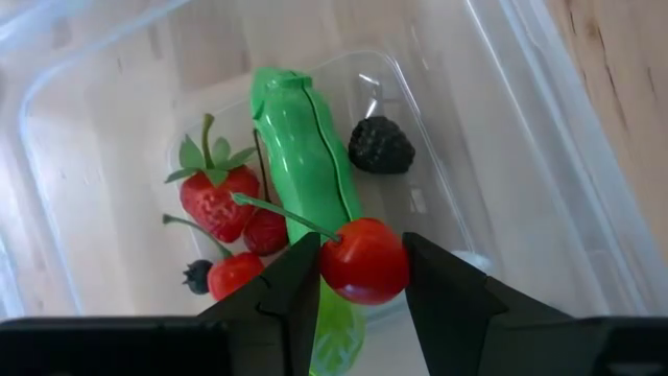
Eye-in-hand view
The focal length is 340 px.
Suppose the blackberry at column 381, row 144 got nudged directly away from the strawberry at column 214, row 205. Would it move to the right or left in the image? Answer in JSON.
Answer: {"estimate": "right"}
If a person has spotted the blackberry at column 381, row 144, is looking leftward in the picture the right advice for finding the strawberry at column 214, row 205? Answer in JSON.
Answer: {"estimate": "yes"}
